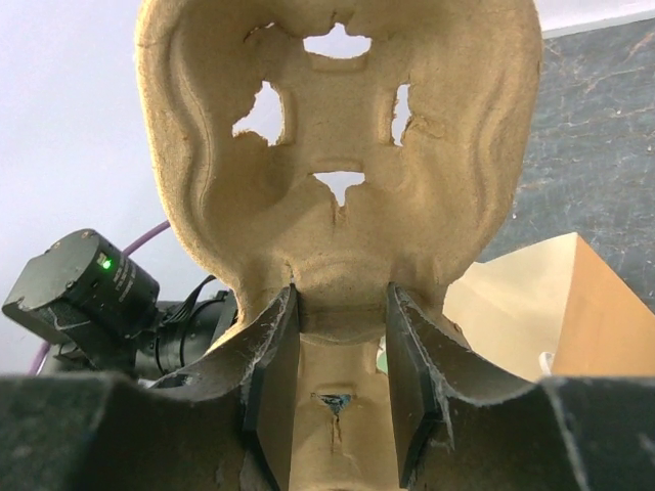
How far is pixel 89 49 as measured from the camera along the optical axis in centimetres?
61.5

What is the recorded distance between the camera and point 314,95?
0.15 meters

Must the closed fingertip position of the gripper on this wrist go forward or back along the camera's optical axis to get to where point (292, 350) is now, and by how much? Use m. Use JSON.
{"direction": "back", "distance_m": 0.034}

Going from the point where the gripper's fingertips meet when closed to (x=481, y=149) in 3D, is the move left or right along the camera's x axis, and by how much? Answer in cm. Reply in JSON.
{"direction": "right", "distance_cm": 3.9}

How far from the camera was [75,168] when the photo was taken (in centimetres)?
64.1

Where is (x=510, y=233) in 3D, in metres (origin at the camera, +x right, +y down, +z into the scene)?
(0.258, -0.017, 0.610)

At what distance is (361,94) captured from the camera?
155mm

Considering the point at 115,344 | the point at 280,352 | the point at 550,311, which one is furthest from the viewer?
the point at 115,344

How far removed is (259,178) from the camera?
0.15m

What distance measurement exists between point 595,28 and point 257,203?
0.74 metres

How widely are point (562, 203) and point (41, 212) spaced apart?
0.71 metres

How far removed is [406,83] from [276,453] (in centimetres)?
12.3

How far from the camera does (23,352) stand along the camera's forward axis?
2.193ft

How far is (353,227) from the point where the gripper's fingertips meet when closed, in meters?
0.02

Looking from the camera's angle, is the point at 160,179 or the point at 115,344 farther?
the point at 115,344

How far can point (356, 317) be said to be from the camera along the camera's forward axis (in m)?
0.15

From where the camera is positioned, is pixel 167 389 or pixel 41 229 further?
pixel 41 229

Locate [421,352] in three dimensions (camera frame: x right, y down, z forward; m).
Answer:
(0.019, 0.022, 0.088)

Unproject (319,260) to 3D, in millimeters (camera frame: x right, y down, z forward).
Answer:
(-2, 5, 141)

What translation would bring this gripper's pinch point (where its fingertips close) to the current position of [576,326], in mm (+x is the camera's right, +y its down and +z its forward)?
(128, 26, 80)

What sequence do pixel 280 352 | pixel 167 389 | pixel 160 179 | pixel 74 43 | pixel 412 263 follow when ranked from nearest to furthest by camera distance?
pixel 167 389, pixel 280 352, pixel 160 179, pixel 412 263, pixel 74 43

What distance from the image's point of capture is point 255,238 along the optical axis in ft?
0.48

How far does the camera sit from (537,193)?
23.76 inches

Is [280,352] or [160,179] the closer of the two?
[280,352]

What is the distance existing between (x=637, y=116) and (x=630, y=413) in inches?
25.65

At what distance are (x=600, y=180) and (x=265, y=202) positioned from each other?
0.53m

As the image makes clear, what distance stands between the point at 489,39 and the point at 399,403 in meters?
0.10
